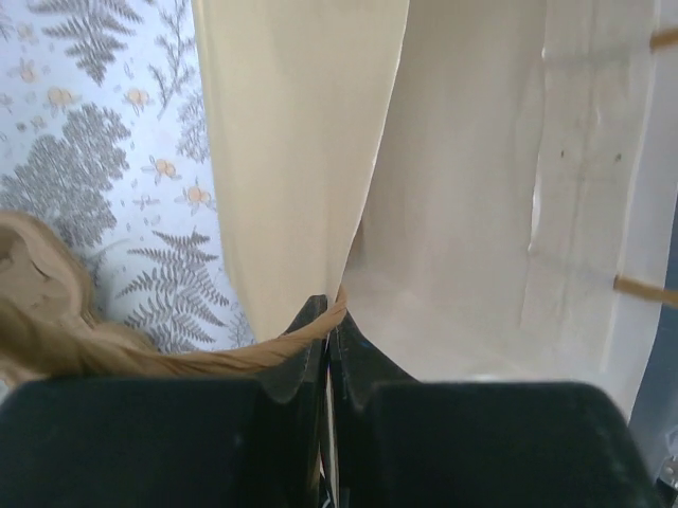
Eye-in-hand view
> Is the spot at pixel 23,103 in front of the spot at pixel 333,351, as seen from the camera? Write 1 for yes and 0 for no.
0
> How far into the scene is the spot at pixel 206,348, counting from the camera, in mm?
396 mm
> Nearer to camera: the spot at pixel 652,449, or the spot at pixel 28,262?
the spot at pixel 28,262
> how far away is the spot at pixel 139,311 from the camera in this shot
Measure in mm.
377 mm
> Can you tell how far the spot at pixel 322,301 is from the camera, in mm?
138 mm
